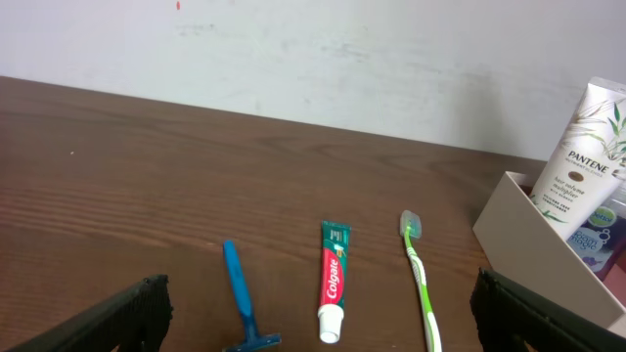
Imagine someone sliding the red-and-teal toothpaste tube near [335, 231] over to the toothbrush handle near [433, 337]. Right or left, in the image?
right
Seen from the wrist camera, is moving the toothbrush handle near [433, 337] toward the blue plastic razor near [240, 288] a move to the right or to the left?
left
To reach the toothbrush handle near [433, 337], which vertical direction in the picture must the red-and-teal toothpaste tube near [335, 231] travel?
down
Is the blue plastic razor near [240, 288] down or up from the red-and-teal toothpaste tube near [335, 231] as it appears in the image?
down
